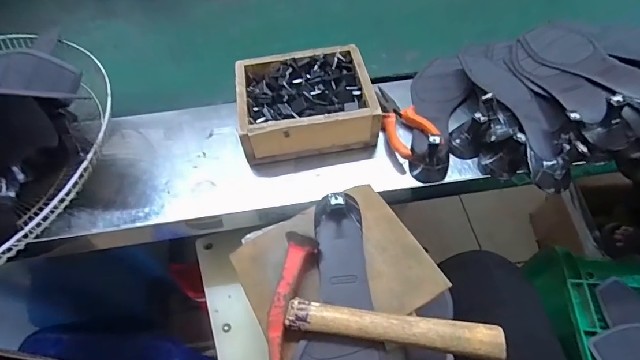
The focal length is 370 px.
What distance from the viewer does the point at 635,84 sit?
466mm

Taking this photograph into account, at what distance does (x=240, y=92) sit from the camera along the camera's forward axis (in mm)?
498

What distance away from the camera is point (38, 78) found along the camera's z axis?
0.482m

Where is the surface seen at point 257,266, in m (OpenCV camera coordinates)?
(-0.065, 0.090, 0.383)

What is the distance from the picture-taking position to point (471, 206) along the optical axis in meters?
1.368

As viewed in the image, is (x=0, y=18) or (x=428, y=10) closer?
(x=428, y=10)

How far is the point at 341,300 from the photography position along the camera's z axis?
14.15 inches

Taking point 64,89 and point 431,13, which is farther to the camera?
point 431,13

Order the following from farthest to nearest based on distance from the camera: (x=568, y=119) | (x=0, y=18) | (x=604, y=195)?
(x=604, y=195), (x=0, y=18), (x=568, y=119)

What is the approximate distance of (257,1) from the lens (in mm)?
839

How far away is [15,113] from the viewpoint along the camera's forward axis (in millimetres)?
421

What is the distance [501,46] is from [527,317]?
1.355 feet

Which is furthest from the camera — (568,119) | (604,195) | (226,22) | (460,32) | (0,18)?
(604,195)

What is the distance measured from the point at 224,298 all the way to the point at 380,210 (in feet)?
0.856

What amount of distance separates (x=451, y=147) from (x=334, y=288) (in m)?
0.255

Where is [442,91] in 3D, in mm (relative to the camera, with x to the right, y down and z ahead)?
(183, -133, 555)

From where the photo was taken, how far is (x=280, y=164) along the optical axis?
0.505m

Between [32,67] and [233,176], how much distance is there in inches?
11.48

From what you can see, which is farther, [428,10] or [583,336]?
[428,10]

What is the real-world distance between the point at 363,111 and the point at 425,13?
43.5cm

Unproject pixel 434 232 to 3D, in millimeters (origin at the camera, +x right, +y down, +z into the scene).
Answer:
(377, 172, 1219)

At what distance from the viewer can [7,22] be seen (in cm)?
88.8

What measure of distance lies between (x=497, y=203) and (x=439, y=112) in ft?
3.030
